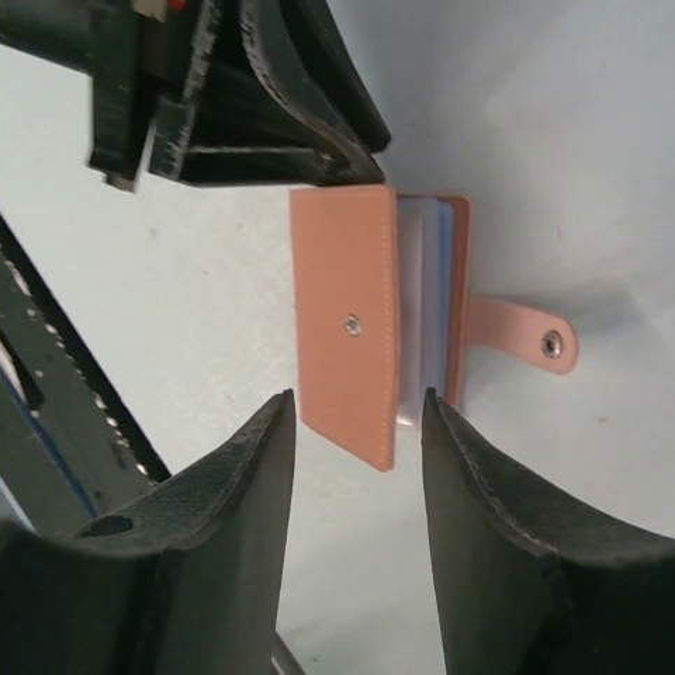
axial distance tip to the card holder at pixel (343, 217) - 0.10 metres.
